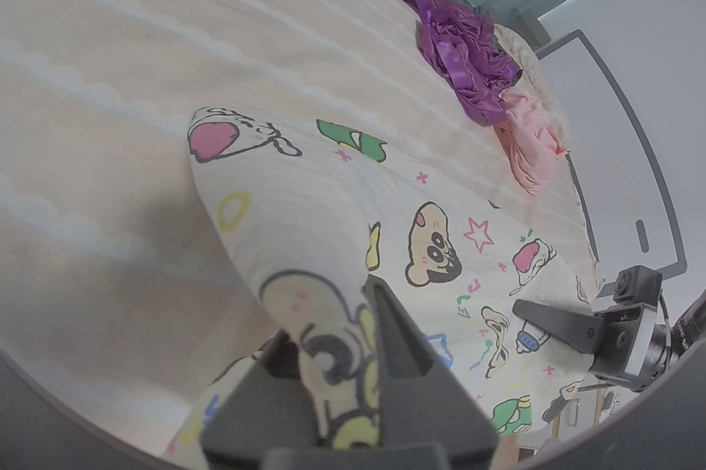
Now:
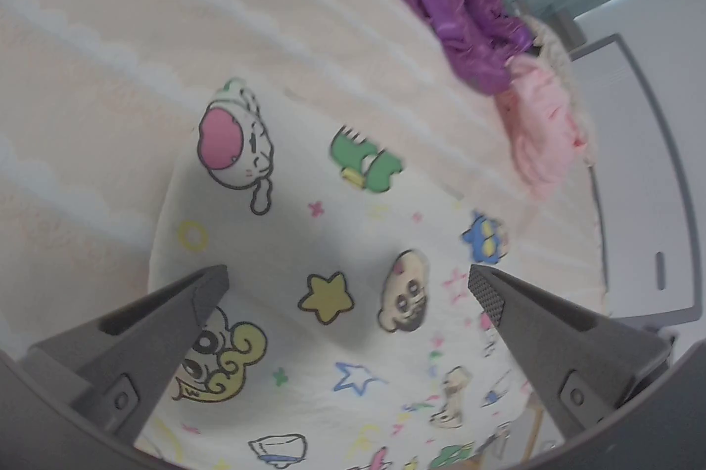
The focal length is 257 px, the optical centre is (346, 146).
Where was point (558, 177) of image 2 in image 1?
[547, 179]
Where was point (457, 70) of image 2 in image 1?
[469, 112]
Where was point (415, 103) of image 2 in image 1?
[454, 151]
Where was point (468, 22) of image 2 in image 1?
[472, 69]
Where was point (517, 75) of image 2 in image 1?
[509, 105]
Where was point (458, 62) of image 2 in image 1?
[469, 106]
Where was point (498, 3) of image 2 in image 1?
[489, 45]
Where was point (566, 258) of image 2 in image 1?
[559, 238]
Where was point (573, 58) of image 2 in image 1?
[540, 57]
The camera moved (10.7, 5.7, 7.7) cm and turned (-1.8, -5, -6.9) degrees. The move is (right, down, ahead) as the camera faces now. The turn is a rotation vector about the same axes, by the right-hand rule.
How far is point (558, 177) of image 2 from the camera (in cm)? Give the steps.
Same point in image 1: (547, 179)
Lens distortion: too large to triangulate
Estimated depth ≈ 33.0 cm
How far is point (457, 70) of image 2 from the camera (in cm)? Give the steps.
Same point in image 1: (469, 112)
Lens distortion: too large to triangulate
Estimated depth ≈ 31.7 cm
